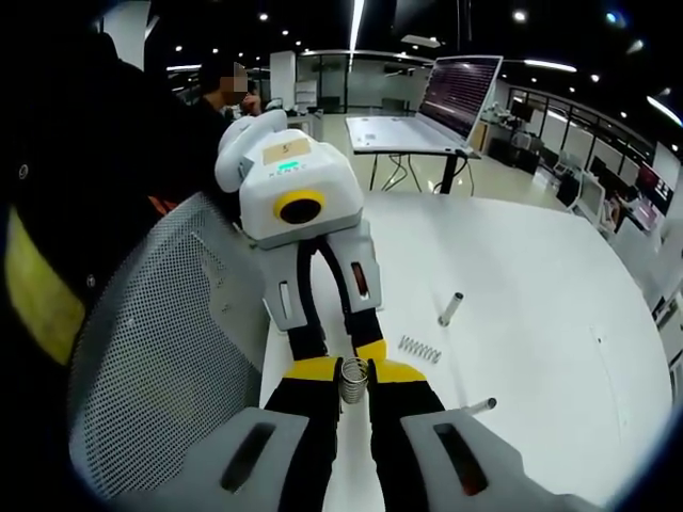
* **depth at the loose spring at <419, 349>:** 24.9 cm.
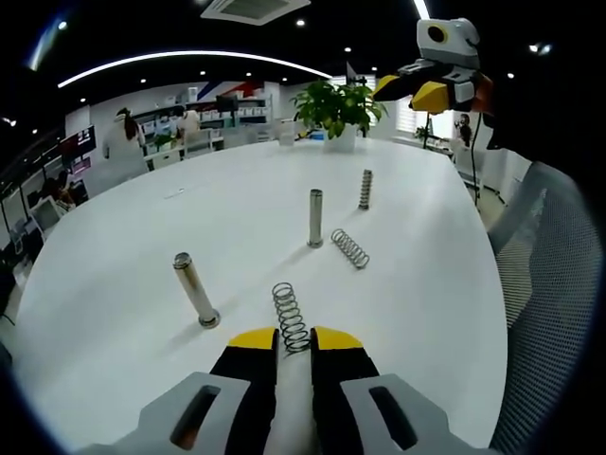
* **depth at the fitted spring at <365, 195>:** 27.6 cm.
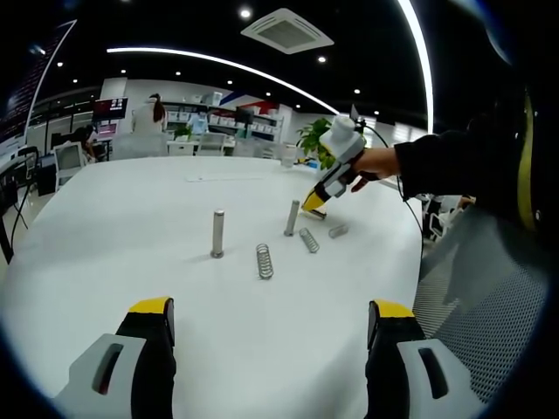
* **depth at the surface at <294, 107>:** 633.4 cm.
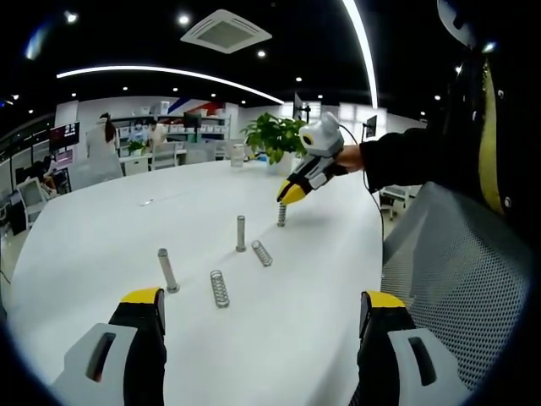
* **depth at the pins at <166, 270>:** 17.0 cm.
